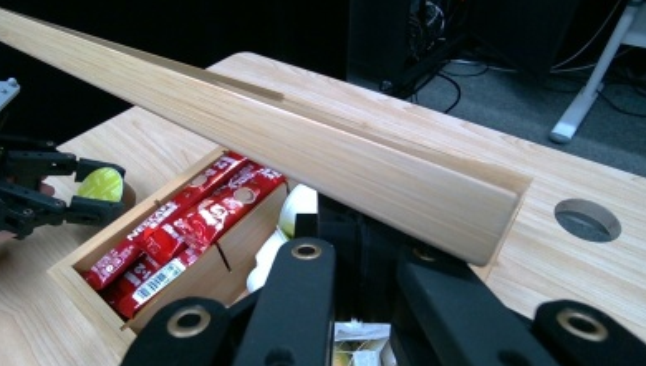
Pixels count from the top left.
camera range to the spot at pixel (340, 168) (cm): 7.6
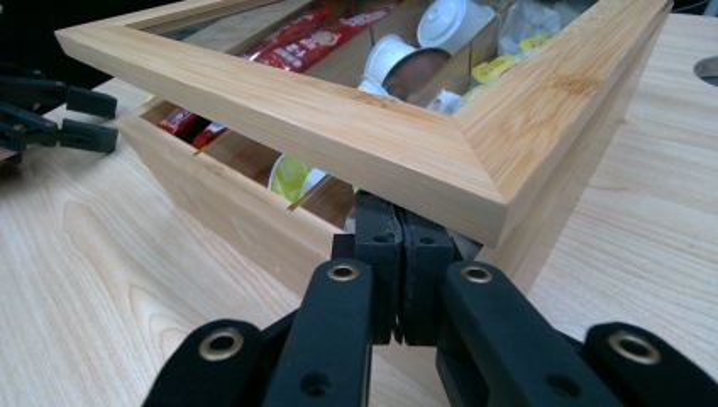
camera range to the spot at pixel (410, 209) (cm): 8.6
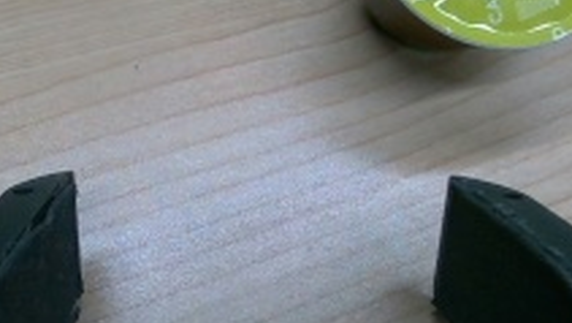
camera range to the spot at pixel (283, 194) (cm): 12.1
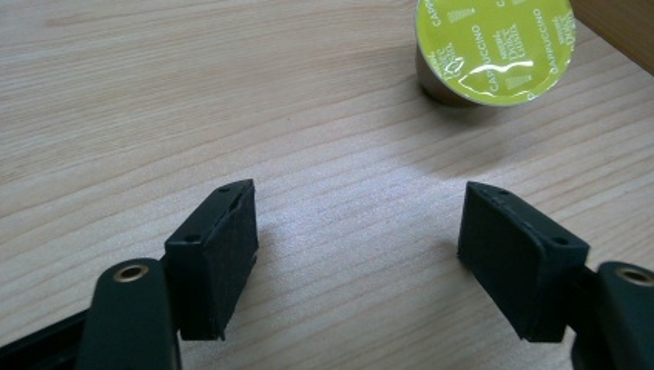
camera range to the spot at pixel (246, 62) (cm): 15.1
